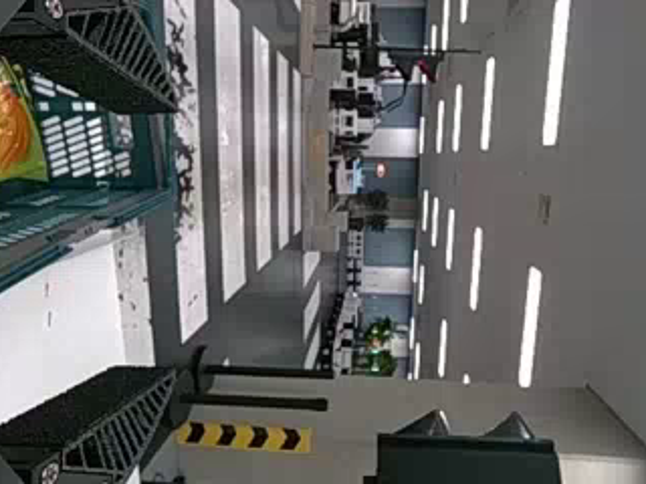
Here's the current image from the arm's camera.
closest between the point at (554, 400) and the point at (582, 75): the point at (554, 400)
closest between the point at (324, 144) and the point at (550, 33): the point at (550, 33)
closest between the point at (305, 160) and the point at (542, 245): the point at (542, 245)
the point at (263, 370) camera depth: 292cm
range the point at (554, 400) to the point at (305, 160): 491cm
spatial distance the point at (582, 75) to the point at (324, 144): 454cm
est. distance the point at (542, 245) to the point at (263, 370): 280cm
